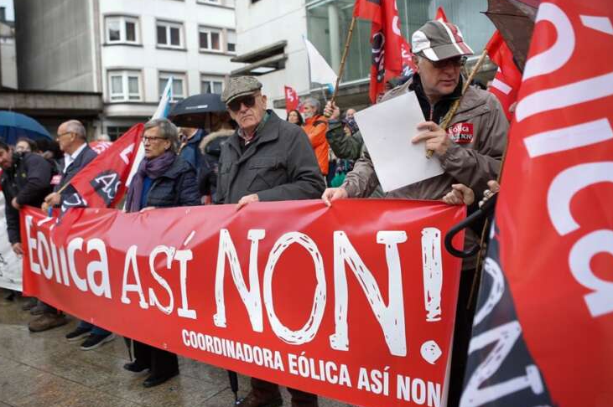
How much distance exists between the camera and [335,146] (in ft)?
19.1

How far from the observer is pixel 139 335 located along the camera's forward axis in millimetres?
3530

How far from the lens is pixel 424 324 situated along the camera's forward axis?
2256 millimetres

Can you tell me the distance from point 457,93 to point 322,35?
54.5ft

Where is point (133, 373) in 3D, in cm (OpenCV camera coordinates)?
(-132, 130, 399)

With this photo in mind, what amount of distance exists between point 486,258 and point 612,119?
1.49ft

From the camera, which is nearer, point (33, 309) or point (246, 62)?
point (33, 309)

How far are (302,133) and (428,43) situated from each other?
120 centimetres

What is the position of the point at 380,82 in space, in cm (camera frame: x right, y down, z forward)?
(69, -115, 493)

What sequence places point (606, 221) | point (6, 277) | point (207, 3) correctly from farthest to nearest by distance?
point (207, 3)
point (6, 277)
point (606, 221)

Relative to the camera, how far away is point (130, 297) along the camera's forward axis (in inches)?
140

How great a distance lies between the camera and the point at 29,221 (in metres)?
4.88

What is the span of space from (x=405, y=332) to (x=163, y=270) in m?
1.67

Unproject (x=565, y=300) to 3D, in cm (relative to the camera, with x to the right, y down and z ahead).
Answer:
(60, 22, 126)

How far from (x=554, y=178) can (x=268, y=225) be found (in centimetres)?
170

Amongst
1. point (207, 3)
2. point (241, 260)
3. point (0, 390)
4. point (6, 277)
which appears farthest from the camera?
point (207, 3)

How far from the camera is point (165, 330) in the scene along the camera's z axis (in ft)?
10.9

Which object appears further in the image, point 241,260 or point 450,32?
point 241,260

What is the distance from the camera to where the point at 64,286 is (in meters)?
4.31

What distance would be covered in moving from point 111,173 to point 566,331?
4.00 metres

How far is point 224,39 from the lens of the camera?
109ft

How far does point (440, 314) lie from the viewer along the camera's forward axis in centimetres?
221

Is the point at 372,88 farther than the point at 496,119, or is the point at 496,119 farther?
the point at 372,88
